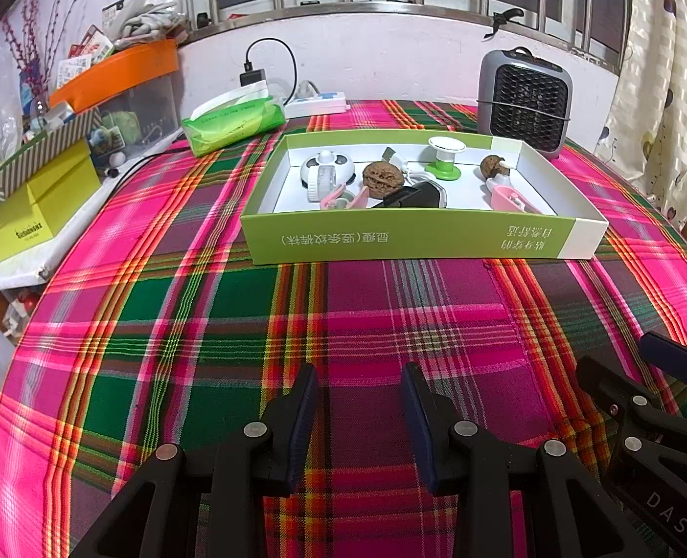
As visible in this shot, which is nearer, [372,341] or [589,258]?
[372,341]

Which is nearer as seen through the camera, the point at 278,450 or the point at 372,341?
the point at 278,450

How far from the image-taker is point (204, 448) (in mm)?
70

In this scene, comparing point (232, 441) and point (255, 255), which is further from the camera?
point (255, 255)

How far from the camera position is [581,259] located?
170 millimetres

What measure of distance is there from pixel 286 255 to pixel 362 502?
0.134 metres

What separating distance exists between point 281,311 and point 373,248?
0.062 m

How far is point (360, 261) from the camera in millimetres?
178

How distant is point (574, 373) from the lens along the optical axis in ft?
0.374

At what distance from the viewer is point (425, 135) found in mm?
253

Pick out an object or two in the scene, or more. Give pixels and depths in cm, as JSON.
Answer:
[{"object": "grey fan heater", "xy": [523, 100], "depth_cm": 25.3}, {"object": "green tissue pack", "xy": [235, 127], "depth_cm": 34.4}, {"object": "power strip", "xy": [318, 102], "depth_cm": 42.5}, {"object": "shallow green-and-white box", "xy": [408, 244], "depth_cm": 16.7}, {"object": "green-and-white stand", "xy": [445, 159], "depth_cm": 23.7}, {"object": "white round gadget", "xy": [325, 173], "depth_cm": 21.0}]

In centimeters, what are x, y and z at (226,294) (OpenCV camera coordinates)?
(-6.8, 0.8, 16.7)

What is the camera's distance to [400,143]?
26.0 centimetres

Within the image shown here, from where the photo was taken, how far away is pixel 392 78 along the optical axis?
0.511m

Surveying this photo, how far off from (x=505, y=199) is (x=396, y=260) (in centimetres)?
10.2

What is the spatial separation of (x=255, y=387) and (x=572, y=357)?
160 millimetres

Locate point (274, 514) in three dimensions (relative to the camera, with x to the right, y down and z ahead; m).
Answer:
(-0.027, 0.087, 0.085)

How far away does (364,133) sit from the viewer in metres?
0.256
